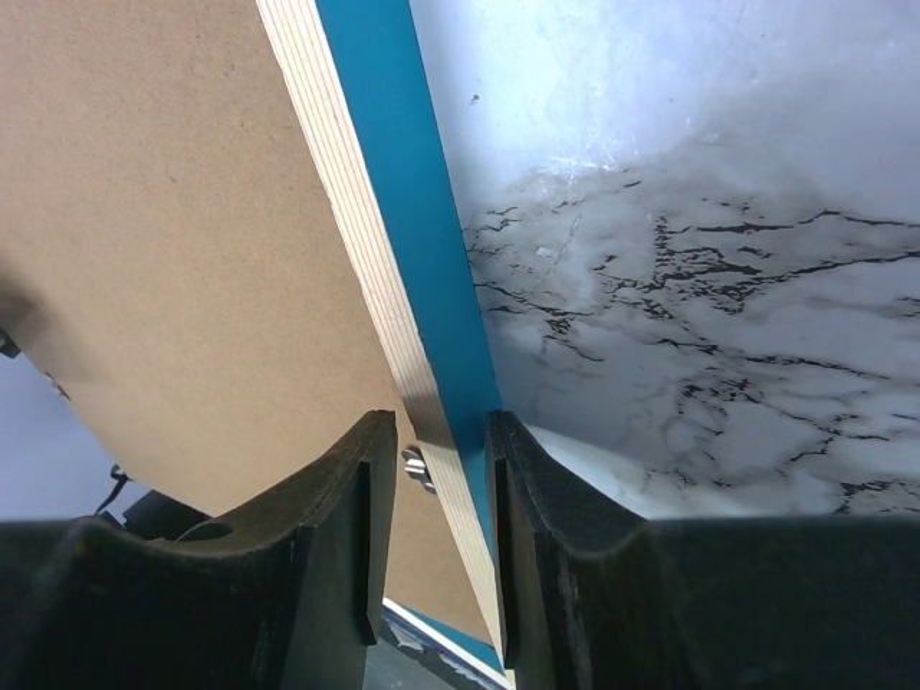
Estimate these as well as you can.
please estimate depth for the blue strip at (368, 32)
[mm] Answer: approximately 94 mm
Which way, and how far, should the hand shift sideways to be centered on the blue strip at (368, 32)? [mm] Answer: 10 mm left
